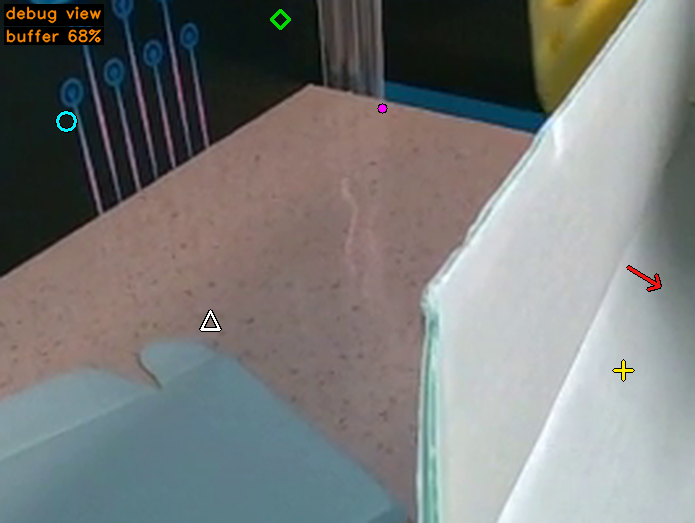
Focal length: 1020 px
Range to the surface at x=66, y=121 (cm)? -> From where the picture was taken, the surface at x=66, y=121 is about 64.9 centimeters away.
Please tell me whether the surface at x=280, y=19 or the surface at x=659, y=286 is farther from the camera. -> Depth comparison of the surface at x=280, y=19 and the surface at x=659, y=286: the farther is the surface at x=280, y=19.
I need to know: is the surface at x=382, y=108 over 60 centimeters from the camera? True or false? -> True.
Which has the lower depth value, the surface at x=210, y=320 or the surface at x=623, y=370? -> For the surface at x=210, y=320 versus the surface at x=623, y=370, closer to the camera is the surface at x=623, y=370.
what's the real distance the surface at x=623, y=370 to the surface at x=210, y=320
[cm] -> The 3D distance between the surface at x=623, y=370 and the surface at x=210, y=320 comes to 44.9 centimeters.
